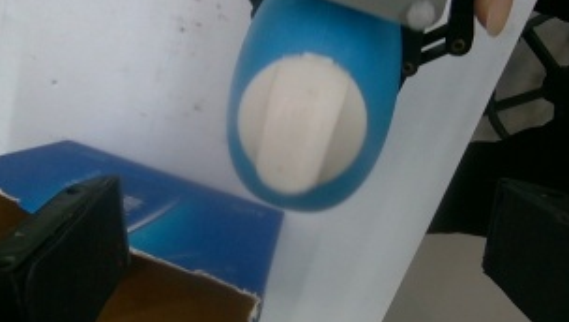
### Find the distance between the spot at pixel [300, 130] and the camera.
11.2 cm

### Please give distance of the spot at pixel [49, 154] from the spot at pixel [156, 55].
13.8 cm

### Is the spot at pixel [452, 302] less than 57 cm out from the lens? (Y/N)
N

